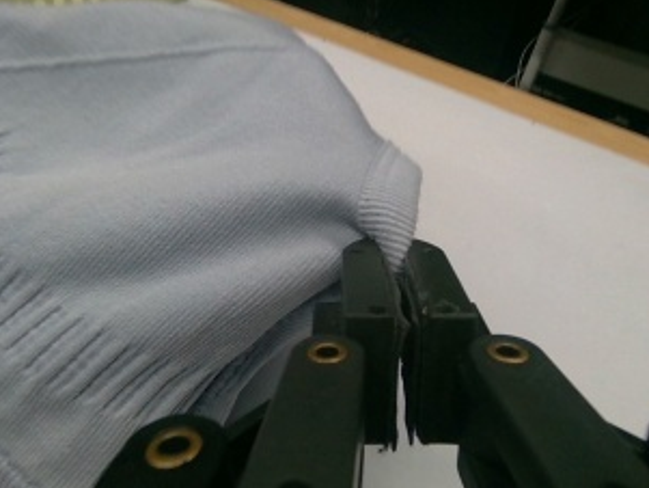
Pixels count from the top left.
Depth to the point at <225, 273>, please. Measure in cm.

Close to 11.8 cm.

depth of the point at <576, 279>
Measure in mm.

241 mm.

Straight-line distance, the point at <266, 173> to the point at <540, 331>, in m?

They're about 0.157 m apart.

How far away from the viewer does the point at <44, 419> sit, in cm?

About 9.9 cm.

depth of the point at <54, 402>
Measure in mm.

Somewhere near 100 mm.

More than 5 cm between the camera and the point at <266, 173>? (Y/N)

Y

